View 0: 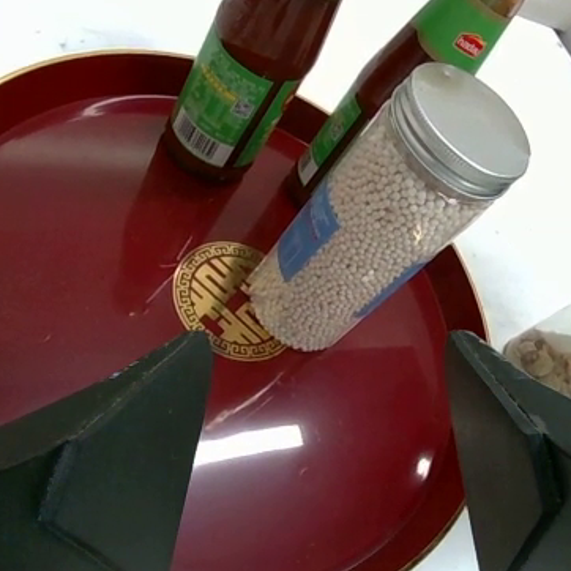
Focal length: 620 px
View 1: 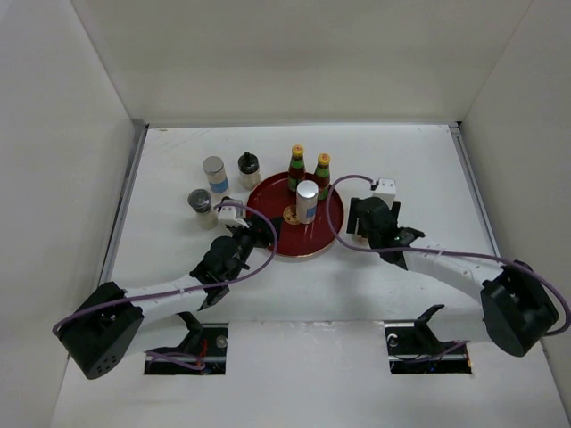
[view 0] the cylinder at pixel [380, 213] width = 6 cm
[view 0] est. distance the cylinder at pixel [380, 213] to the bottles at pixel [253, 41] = 11 cm
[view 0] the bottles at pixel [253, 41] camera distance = 28 cm
